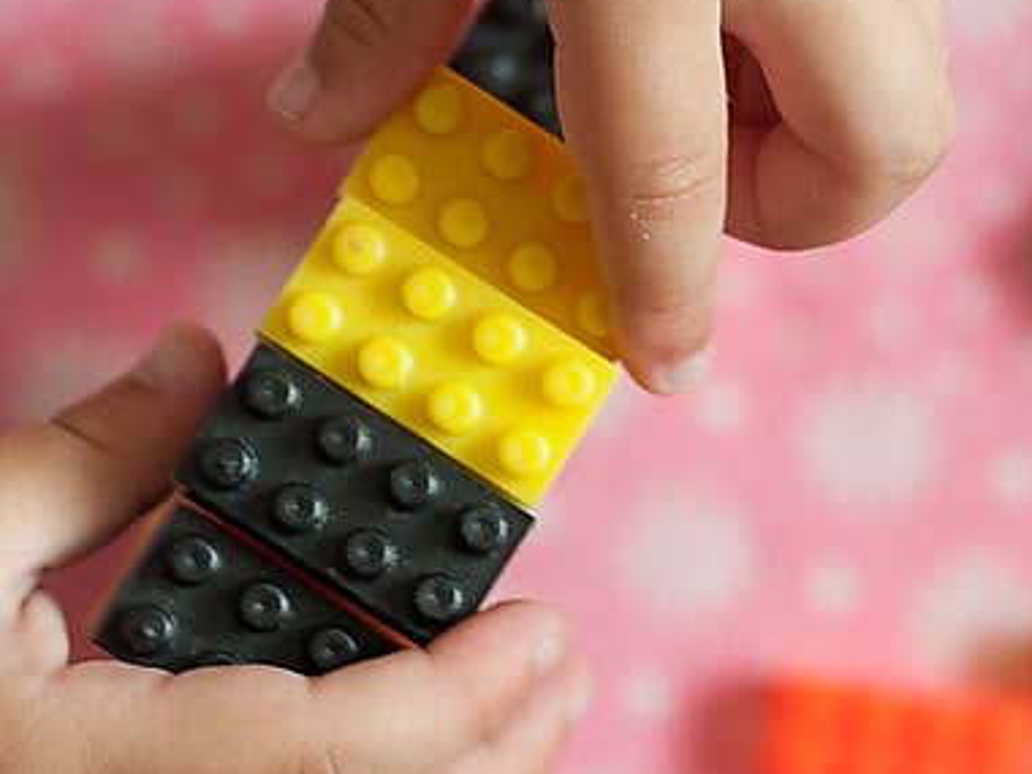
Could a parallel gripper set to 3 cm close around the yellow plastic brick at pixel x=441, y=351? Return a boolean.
True
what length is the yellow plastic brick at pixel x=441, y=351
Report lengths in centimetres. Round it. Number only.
3
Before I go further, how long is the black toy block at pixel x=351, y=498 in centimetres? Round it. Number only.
3
